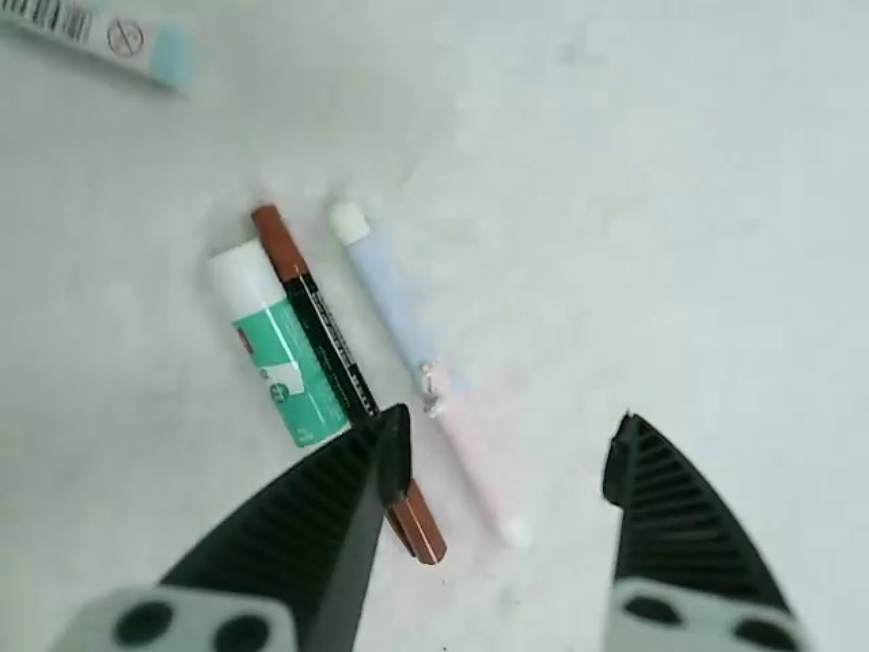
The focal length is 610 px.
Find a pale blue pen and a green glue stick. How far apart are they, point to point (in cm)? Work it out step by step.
Pale blue pen: pixel (448, 406), depth ≈ 21.7 cm
Green glue stick: pixel (266, 325), depth ≈ 19.7 cm
Difference in the image plane ≈ 6.5 cm
Depth difference = 21.7 - 19.7 = 2.0 cm
Straight-line distance = √(difference in the image plane² + depth difference²) = √(6.5² + 2.0²) = 6.8 cm
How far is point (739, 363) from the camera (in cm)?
22.6
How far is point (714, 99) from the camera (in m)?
0.210
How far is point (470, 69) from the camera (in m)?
0.201
